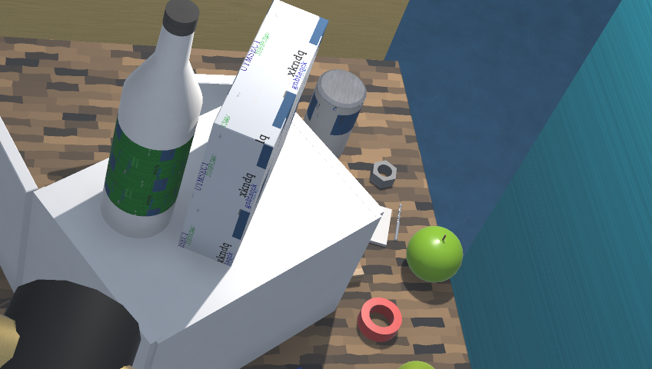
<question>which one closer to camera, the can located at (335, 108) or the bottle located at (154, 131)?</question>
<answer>the bottle</answer>
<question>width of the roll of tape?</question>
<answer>0.05 m</answer>
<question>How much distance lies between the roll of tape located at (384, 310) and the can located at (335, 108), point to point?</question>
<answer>0.27 m</answer>
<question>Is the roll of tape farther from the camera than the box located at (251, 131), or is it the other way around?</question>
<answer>the roll of tape</answer>
